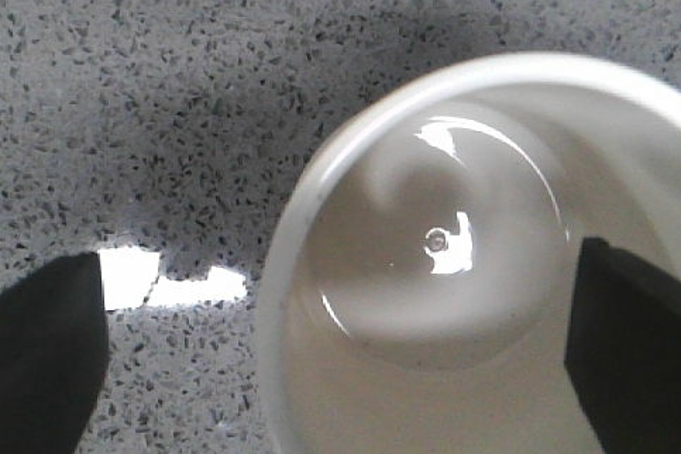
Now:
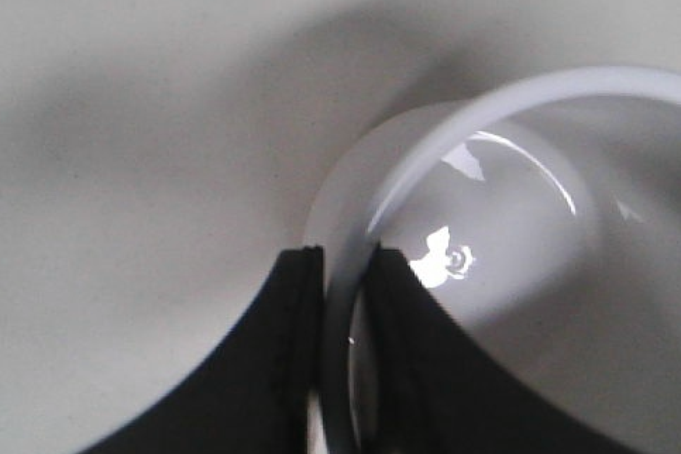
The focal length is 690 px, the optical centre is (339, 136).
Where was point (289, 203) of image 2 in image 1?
out of view
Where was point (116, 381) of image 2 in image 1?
out of view
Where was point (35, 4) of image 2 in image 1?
out of view
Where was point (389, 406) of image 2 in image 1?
on the gripper
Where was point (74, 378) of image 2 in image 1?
out of view
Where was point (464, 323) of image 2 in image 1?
out of view
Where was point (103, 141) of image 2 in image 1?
out of view
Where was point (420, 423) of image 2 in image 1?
on the gripper
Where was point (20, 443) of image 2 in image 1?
out of view
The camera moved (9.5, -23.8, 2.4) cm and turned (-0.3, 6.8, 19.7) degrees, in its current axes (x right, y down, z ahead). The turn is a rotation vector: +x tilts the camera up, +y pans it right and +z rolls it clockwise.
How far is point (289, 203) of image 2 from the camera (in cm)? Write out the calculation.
Match in image 1: out of view, so can't triangulate
Depth by eye ~ 19.2 cm
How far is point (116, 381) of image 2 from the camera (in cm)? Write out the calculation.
Match in image 1: out of view, so can't triangulate
Depth by eye ~ 18.4 cm
